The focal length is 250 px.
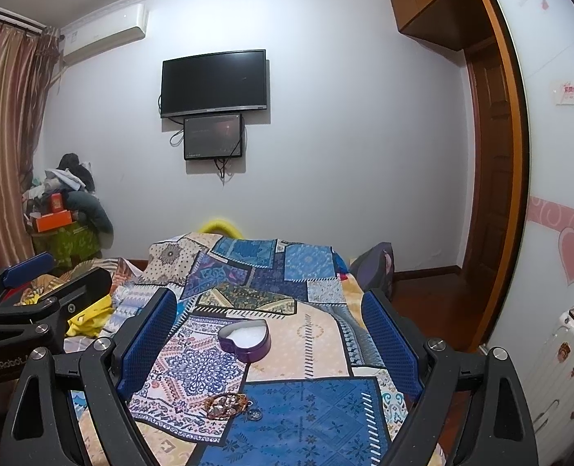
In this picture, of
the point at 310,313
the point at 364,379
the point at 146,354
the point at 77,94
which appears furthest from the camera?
the point at 77,94

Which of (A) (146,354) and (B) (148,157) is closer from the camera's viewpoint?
(A) (146,354)

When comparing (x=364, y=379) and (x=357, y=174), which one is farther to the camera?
(x=357, y=174)

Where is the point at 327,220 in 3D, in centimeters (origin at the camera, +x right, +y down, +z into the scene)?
(28.3, -8.9, 175.5)

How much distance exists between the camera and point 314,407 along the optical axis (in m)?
0.285

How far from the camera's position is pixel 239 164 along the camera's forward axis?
1.614 m

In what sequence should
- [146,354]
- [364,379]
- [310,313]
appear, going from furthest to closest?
[310,313], [364,379], [146,354]

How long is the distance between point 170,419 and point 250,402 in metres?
0.120

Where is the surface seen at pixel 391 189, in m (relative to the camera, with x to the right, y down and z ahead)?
(0.773, -0.311, 1.724)

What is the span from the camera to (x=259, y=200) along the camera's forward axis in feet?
5.538

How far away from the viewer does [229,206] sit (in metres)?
1.687

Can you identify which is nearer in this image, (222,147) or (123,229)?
(222,147)

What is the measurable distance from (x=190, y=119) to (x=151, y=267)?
106.9 cm

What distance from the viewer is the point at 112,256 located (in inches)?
67.83

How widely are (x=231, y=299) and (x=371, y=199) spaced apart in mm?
1414

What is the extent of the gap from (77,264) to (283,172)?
1.453 meters

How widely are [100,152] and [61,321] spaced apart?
6.723 ft

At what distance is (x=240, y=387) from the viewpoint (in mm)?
339

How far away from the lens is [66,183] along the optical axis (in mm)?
1288

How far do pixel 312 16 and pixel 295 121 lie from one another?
0.888 metres

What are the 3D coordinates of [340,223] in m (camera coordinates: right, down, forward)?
(0.380, -0.066, 1.767)

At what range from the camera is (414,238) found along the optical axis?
1.847m

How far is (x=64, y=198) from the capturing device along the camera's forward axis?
48.06 inches
